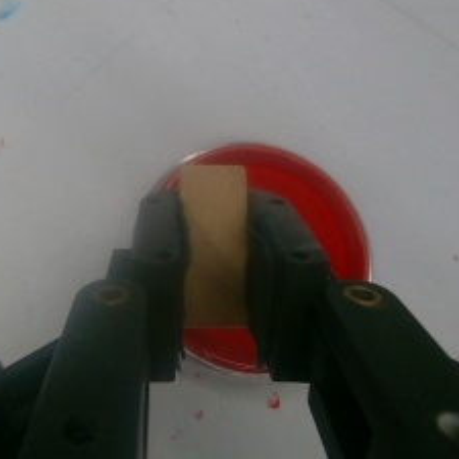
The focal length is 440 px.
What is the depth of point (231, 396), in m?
0.144
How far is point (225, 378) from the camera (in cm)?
14.5
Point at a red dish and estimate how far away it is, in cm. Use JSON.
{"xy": [325, 225], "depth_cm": 15.0}
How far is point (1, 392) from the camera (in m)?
0.061
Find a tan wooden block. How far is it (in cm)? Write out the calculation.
Position in the image: (213, 235)
Edge pixels: (212, 166), (212, 327)
Size in the image = 327 - 166 = 161 px
True size ≈ 3.5 cm
Distance = focal length × true size / size in the image = 440 × 3.5 / 161 = 9.6 cm
